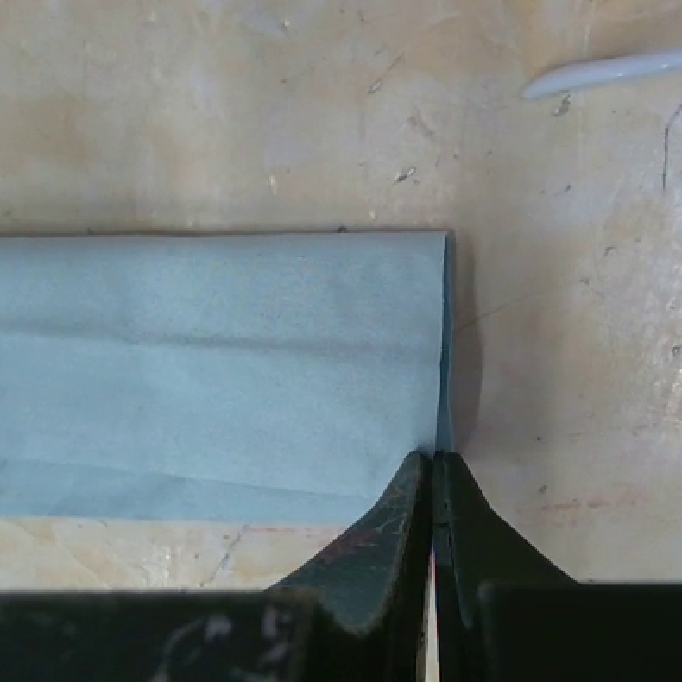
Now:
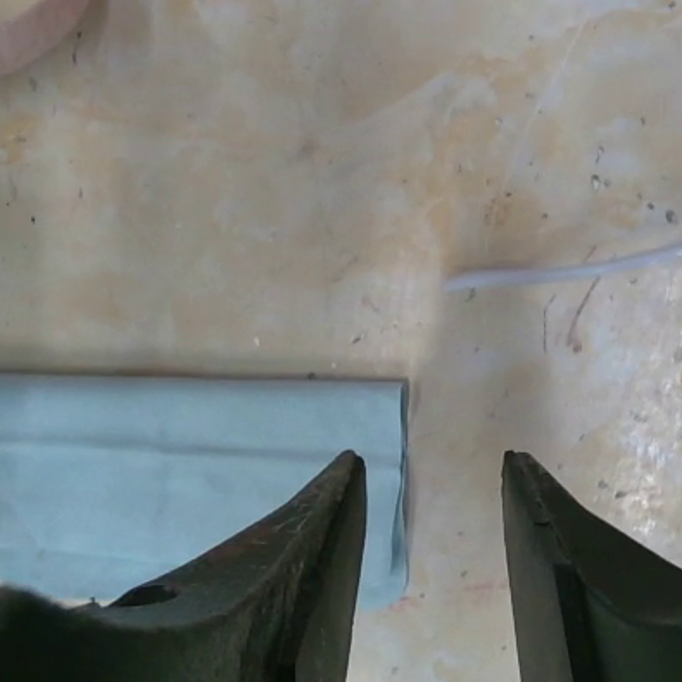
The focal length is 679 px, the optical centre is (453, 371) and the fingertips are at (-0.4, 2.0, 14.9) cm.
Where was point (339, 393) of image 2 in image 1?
[359, 252]
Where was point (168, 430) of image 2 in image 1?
[139, 309]
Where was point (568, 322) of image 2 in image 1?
out of view
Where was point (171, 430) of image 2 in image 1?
[144, 309]
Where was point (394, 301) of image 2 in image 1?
[454, 120]
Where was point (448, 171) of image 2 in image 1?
out of view
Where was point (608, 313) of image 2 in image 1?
out of view
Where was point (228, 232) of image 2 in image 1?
[222, 25]
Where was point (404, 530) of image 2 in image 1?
[457, 437]
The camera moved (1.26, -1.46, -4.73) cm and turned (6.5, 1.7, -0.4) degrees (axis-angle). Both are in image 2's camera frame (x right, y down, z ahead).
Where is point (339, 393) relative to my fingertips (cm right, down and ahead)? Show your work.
Match in image 1: (359, 252)
Lens distortion: small
Without the rotation = (359, 252) rotated by (-6.5, -1.7, 0.4) degrees = (340, 329)
Disparity in y = 329 - 393 = -64 px
Pixels from centre = 329 - 371 = -42 px
Depth = (focal length · move down - pixels from centre · move ahead) / disparity = (679 · (-1.46) - (-42) · (-4.73)) / (-64) = (-991.34 - 198.66) / (-64) = -1190 / (-64) = 18.6 cm
Right of the camera = (x - centre x) · depth / focal length = (339 - 453) · 18.6 / 679 = -3.1 cm
Down from the camera = (y - centre y) · depth / focal length = (393 - 371) · 18.6 / 679 = 0.6 cm
Offset = (right, down, depth) - fingertips = (-3.1, 0.6, 18.6) - (-0.4, 2.0, 14.9) = (-2.7, -1.4, 3.7) cm
If I closed now, would that point be between the fingertips? no
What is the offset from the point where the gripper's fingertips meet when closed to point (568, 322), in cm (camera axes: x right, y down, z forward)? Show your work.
Match in image 1: out of view, so can't triangulate
Estimated depth ≈ 18.0 cm
Right of the camera = (x - centre x) · depth / focal length = (568 - 453) · 18.0 / 679 = 3.0 cm
Down from the camera = (y - centre y) · depth / focal length = (322 - 371) · 18.0 / 679 = -1.3 cm
Offset = (right, down, depth) - fingertips = (3.0, -1.3, 18.0) - (-0.4, 2.0, 14.9) = (3.4, -3.3, 3.1) cm
If I closed now, would that point be between the fingertips? no
